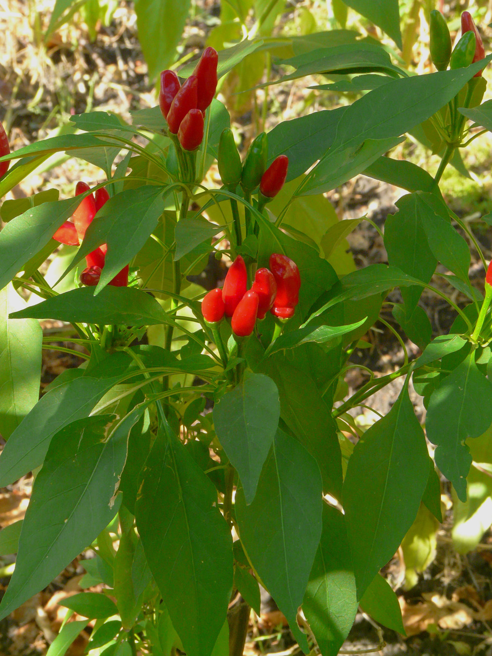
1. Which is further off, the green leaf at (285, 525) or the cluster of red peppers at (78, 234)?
The cluster of red peppers.
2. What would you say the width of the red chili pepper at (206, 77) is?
Around 0.010 metres.
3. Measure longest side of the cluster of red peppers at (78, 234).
Around 0.048 metres.
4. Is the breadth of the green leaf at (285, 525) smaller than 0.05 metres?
Yes.
